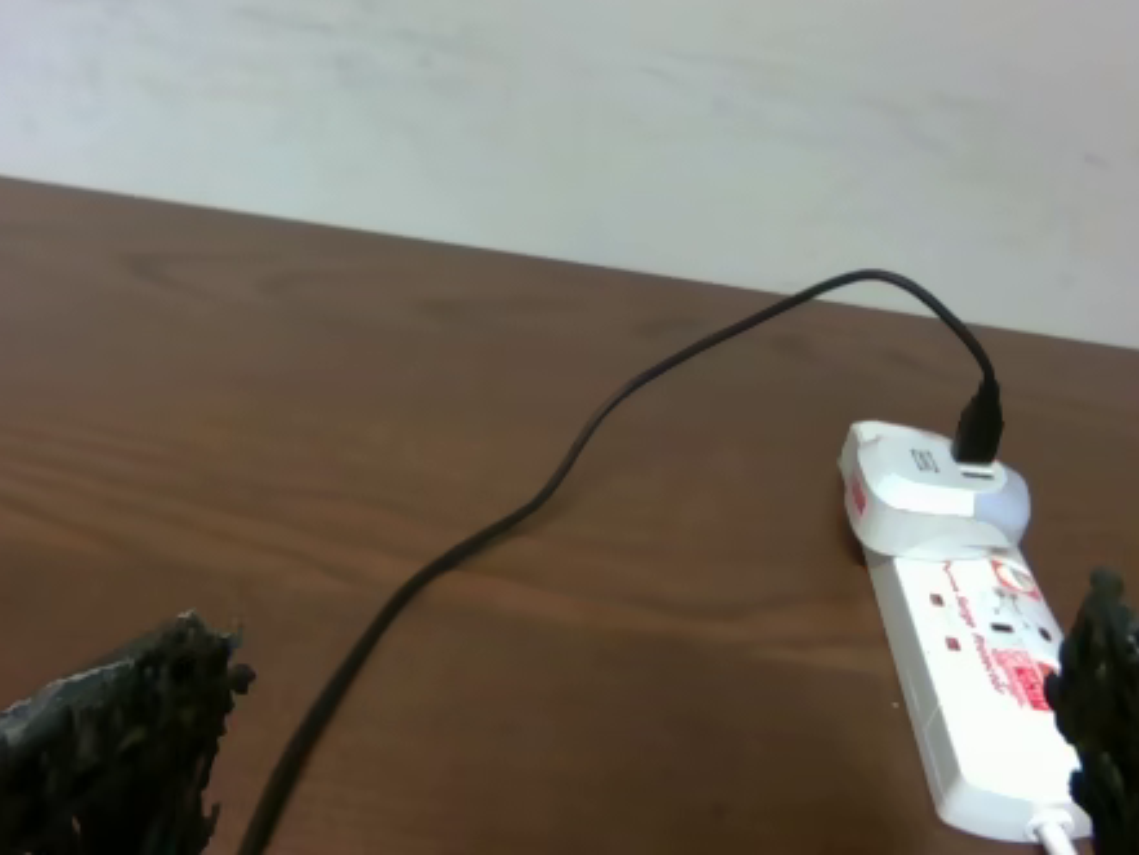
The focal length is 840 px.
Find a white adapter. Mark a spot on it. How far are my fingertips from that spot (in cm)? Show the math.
Where the fingertips would meet: at (620, 693), depth ≈ 9.5 cm
White adapter: at (928, 479), depth ≈ 33.4 cm
Ahead = object depth - fingertip depth = 33.4 - 9.5 = 23.9 cm
Right of the fingertips ≈ 12.2 cm
Down from the fingertips ≈ 0.2 cm
Distance = sqrt(ahead^2 + right^2 + down^2) = sqrt(23.9^2 + 12.2^2 + 0.2^2) = 26.8 cm
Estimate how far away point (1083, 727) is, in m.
0.091
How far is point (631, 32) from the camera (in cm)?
54.1
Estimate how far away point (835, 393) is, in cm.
49.5
